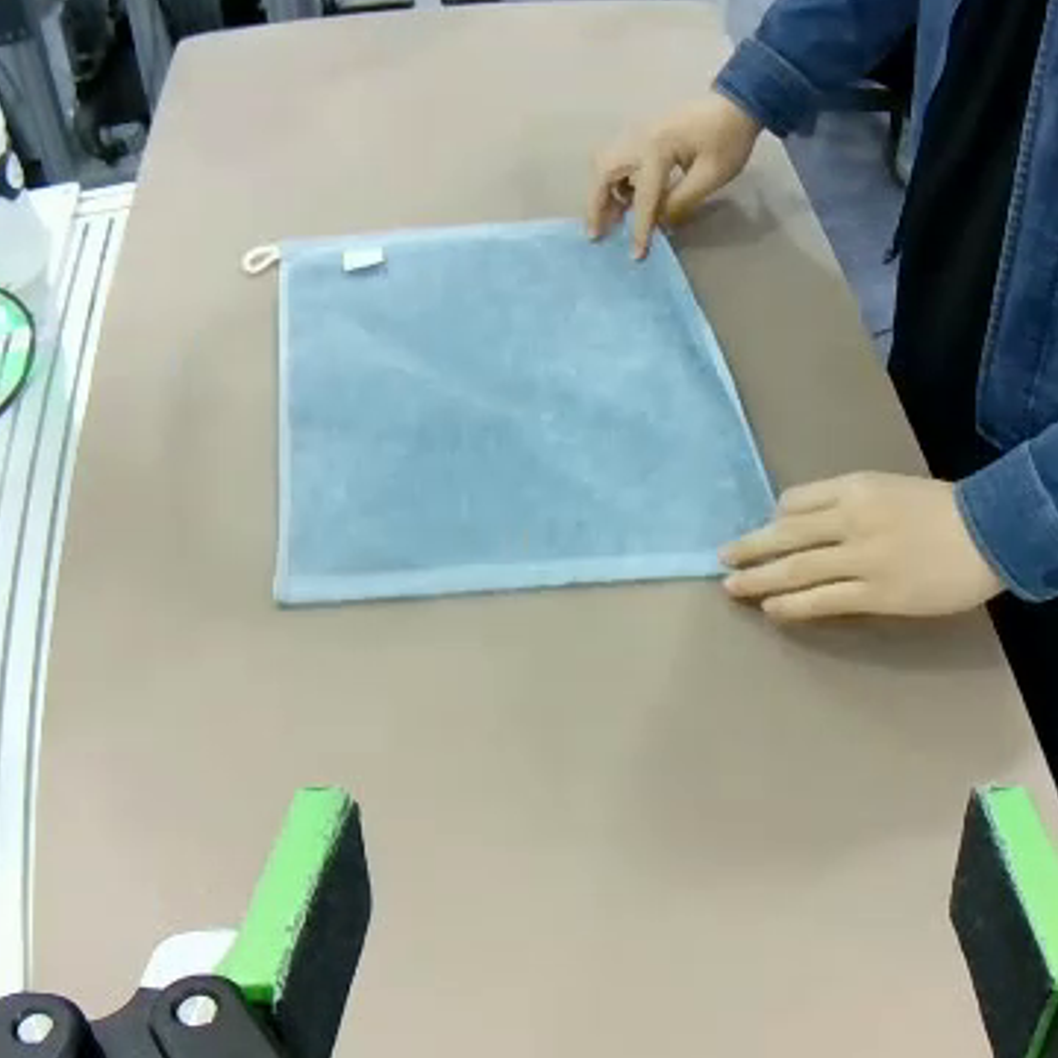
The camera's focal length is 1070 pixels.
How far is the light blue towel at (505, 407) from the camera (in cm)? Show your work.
Actual span ≈ 32.0 cm
Opposite edges: (281, 422), (732, 392)
Span in the image = sqrt((732 - 281)^2 + (422 - 392)^2) = 452 px
Depth = focal length * actual span / span in the image = 1070 * 32.0 / 452 = 75.8 cm
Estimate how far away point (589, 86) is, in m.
0.981
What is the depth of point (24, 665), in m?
0.741
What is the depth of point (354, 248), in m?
0.817
